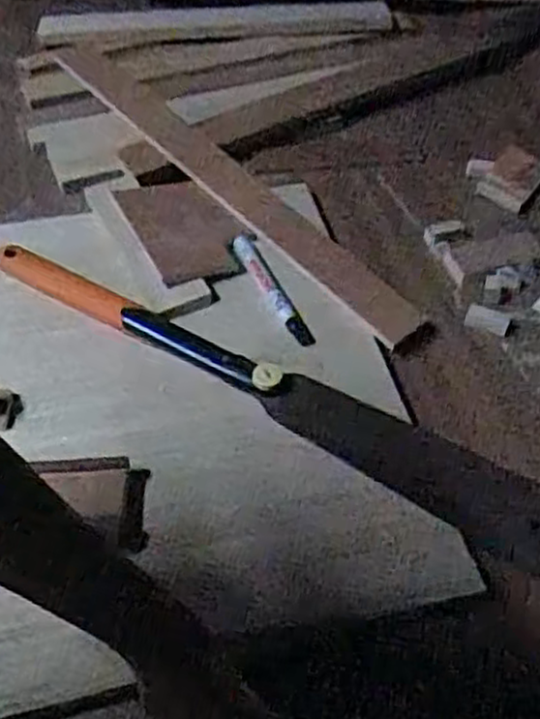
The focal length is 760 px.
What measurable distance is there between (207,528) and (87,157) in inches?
20.44

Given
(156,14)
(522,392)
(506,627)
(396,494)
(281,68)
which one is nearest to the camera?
(506,627)

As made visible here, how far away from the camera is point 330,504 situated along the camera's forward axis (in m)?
0.610

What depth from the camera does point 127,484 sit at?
0.603 m

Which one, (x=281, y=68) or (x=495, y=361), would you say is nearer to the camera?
(x=495, y=361)

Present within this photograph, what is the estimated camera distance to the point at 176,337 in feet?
2.291

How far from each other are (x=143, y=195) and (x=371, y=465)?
397 millimetres

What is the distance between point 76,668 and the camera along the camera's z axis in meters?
0.530

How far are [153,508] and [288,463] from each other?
4.55 inches

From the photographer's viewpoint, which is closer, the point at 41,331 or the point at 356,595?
the point at 356,595

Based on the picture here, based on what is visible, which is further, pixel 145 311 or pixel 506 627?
pixel 145 311

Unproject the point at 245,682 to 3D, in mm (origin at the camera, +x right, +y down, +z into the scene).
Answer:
(-17, 222, 526)

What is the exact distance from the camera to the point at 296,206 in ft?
2.783

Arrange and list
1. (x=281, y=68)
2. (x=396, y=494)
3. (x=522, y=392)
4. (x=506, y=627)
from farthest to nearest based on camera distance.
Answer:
(x=281, y=68) > (x=522, y=392) > (x=396, y=494) > (x=506, y=627)

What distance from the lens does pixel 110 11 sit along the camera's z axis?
1129mm

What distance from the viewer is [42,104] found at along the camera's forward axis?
991 millimetres

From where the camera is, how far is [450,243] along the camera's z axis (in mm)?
809

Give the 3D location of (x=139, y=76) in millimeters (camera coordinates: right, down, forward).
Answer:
(-181, -394, 1065)

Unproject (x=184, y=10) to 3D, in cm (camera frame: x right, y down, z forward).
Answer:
(-12.5, -51.1, 111.4)

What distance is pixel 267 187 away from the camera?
0.871m

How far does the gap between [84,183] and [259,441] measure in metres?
0.397

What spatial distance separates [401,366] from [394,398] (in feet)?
0.130

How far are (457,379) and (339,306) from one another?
13.4 cm
